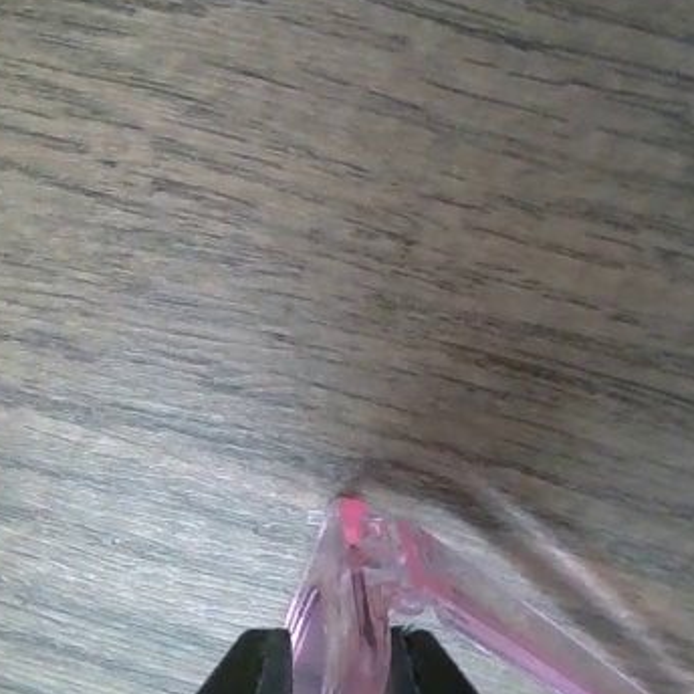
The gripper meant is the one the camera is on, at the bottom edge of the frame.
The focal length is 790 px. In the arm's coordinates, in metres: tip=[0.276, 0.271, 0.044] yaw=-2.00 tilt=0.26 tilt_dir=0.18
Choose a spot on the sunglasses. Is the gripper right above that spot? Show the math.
Sunglasses: pixel (358, 563)
Where the gripper would land: (355, 599)
Error right in the image: about 0.000 m
Error up in the image: about 0.003 m
Image right, in the arm's axes = (cos(yaw), sin(yaw)) = (cos(-2.00), sin(-2.00)) = (-0.416, -0.909)
Image up, in the arm's axes = (-sin(yaw), cos(yaw)) = (0.909, -0.416)
Move = error right * image right + error up * image up = 0.000 * (-0.416, -0.909) + 0.003 * (0.909, -0.416) = (0.003, -0.001) m
New position = tip + move = (0.276, 0.271) + (0.003, -0.001) = (0.279, 0.270) m
Distance to move = sqrt(0.003^2 + (-0.001)^2) = 0.003 m
Lined up (within 0.02 m)? 0.003 < 0.02, so yes
